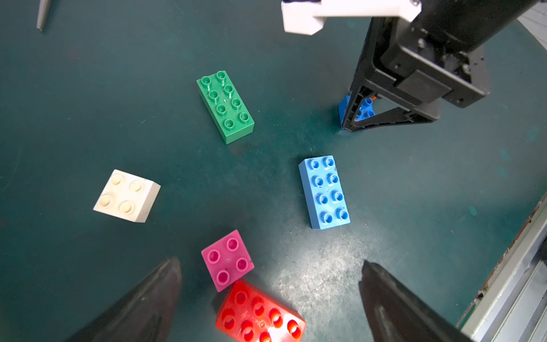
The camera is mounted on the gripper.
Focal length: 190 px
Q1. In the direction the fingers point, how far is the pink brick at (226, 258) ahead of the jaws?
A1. Roughly 4.1 cm ahead of the tips.

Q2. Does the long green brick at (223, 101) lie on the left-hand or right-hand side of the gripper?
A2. Left, as far as I can tell.

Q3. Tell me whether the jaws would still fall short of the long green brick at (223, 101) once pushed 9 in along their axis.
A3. no

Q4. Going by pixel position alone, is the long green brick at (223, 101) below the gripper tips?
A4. No.

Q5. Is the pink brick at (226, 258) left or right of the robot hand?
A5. left

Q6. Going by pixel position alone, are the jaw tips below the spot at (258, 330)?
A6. No.

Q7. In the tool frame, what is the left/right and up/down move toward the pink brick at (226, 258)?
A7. It's 3.5 cm left and 3.9 cm down.

